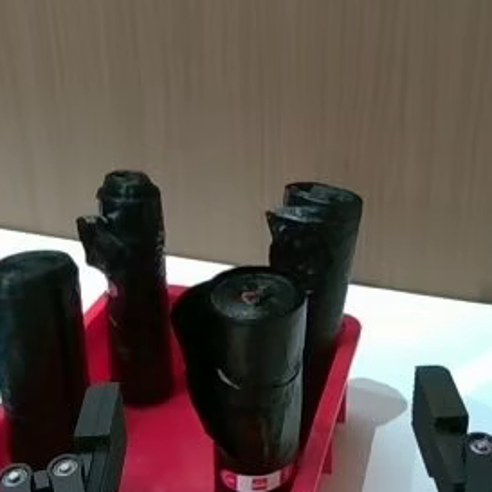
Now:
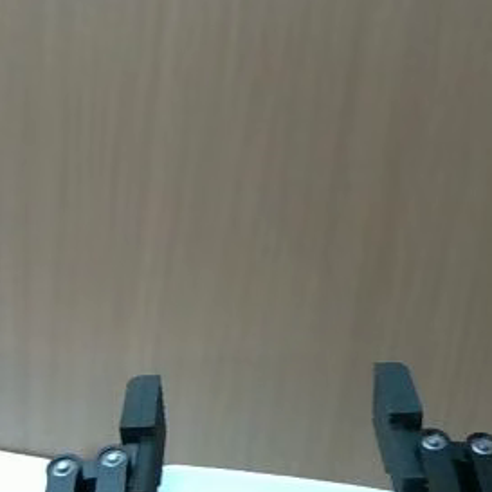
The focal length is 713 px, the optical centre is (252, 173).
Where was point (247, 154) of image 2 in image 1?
out of view
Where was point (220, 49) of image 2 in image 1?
out of view
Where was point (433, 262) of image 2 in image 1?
out of view
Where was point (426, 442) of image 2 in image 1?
on the gripper
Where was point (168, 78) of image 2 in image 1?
out of view
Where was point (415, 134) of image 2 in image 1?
out of view
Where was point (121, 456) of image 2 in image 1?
on the gripper
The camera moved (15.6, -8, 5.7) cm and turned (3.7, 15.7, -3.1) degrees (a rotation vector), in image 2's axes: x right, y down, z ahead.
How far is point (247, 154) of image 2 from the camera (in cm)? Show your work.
Same point in image 1: out of view, so can't triangulate
Depth ~ 49.0 cm
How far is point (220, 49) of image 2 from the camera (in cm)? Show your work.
Same point in image 1: out of view, so can't triangulate
Depth ~ 47.1 cm
